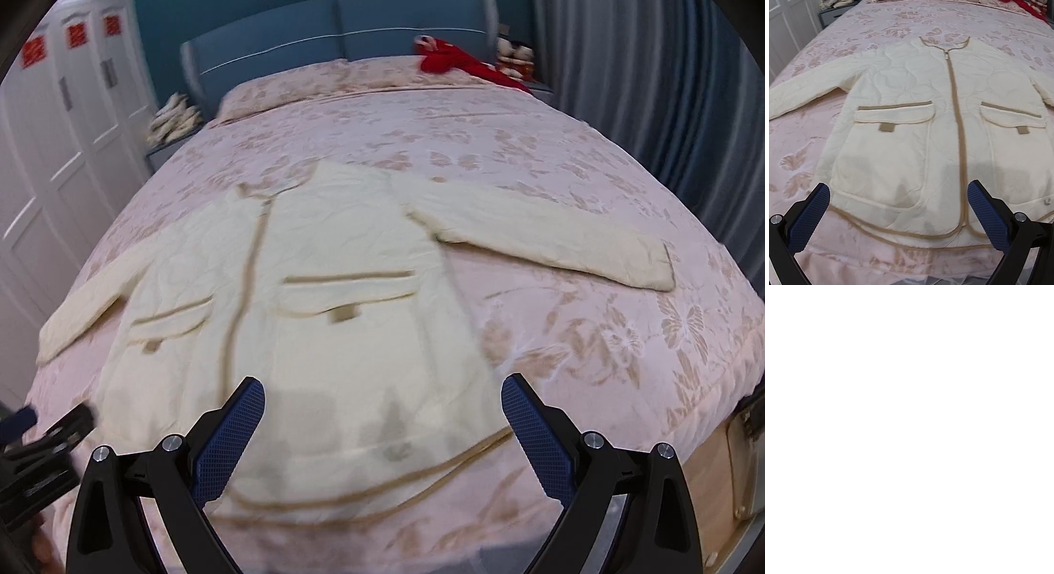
<question>How far is the surface at x=924, y=172 located from the surface at x=817, y=59 (cm)? Digits only.</question>
<answer>59.5</answer>
<question>I'm checking: the jacket located at x=941, y=130 further than 70 cm from the camera? Answer yes or no.</question>
<answer>No.</answer>
<question>Distance of the surface at x=875, y=189 from camera < 20 cm? Answer yes or no.</question>
<answer>No.</answer>
<question>Need the farther of the surface at x=924, y=172 and the surface at x=866, y=100 from the camera.</question>
<answer>surface at x=866, y=100</answer>
